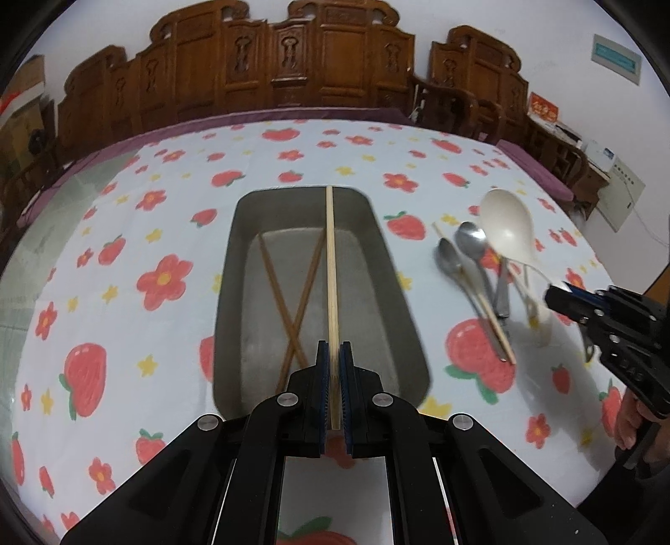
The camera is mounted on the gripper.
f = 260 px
Operator: is the camera less than 46 cm away from the spot at [391, 303]
Format: JSON
Robot: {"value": true}
Operator: Tell me the distance between the camera and the chopsticks at [301, 304]. Answer in cm. Format: JSON
Robot: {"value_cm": 21.5}
Operator: How far is the rectangular container at [398, 295] from me, looking through this camera, in cm? Format: JSON
Robot: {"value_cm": 17.7}
Operator: How far into the scene is the spot at [429, 123], counting from the camera, in cm? Format: JSON
Robot: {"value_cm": 84.9}
